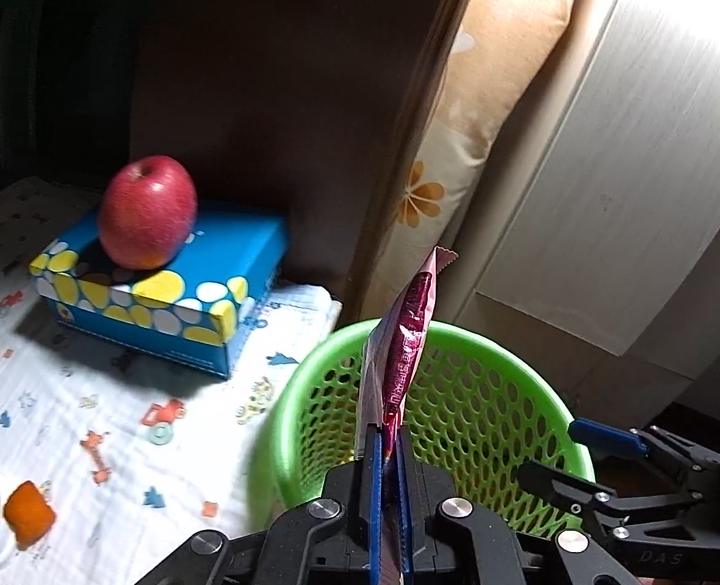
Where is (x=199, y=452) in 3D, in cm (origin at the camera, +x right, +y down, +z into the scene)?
(-12.4, 11.7, 24.8)

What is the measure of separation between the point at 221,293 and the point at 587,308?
2.032 ft

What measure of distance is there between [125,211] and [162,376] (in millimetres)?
147

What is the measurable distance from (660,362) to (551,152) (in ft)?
1.843

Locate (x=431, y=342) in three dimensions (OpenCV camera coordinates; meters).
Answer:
(0.068, 0.047, 0.353)

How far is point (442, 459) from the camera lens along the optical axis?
418 millimetres

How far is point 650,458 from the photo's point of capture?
6.61 inches

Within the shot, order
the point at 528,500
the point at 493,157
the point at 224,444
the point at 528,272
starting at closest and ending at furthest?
the point at 224,444, the point at 528,500, the point at 528,272, the point at 493,157

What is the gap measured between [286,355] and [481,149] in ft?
1.574

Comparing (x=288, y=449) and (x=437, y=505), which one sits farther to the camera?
(x=288, y=449)

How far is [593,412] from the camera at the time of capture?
0.772m

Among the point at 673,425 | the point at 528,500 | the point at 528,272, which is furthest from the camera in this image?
the point at 673,425

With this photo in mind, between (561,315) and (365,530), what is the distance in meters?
0.672

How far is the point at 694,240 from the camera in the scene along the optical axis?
45.8cm

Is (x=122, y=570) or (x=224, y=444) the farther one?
(x=224, y=444)

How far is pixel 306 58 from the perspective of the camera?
284 millimetres

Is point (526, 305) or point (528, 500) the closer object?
point (528, 500)

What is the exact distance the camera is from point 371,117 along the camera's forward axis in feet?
1.009

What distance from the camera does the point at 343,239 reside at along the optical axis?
0.385m

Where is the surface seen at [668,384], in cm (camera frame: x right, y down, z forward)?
(76.4, 19.9, 67.9)

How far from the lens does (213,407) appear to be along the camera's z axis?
11.12 inches

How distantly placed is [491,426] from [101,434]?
37.8 cm

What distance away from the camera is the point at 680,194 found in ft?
1.415
